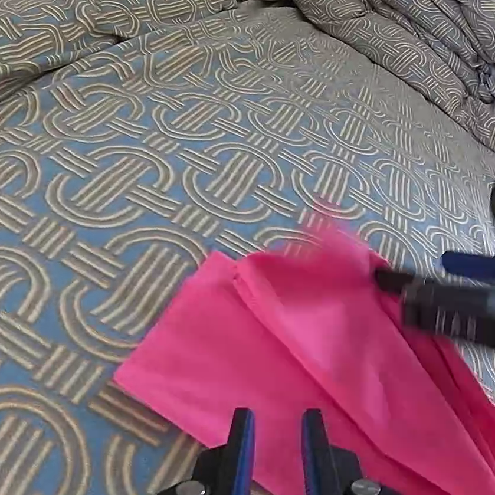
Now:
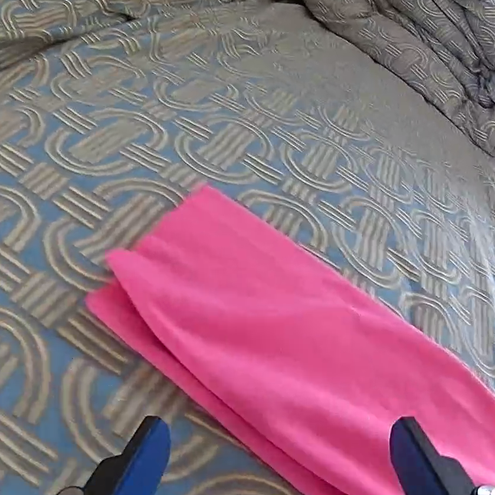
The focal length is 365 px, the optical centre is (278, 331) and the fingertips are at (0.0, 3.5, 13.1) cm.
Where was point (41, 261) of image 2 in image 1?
[59, 332]
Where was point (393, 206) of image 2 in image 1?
[408, 227]
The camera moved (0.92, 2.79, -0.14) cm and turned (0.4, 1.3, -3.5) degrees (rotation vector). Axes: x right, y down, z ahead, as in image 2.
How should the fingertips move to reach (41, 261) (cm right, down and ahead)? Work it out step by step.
Same point in image 1: (59, 332)
Lens distortion: too large to triangulate
Depth by eye: about 14.0 cm
Right of the camera: about -10.9 cm
Down from the camera: about -3.2 cm
From the fingertips = (right, down, depth) - fingertips = (-10.9, -3.2, 14.0) - (0.0, 3.5, 13.1) = (-10.9, -6.7, 0.9) cm
If I closed now, would that point be between the fingertips? no
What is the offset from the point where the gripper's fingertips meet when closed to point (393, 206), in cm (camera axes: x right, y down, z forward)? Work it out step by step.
Same point in image 1: (408, 227)
Lens distortion: too large to triangulate
Depth by eye: about 29.5 cm
Right of the camera: about 10.1 cm
Down from the camera: about -10.9 cm
From the fingertips = (right, down, depth) - fingertips = (10.1, -10.9, 29.5) - (0.0, 3.5, 13.1) = (10.1, -14.4, 16.4) cm
If I closed now, would that point be between the fingertips? no
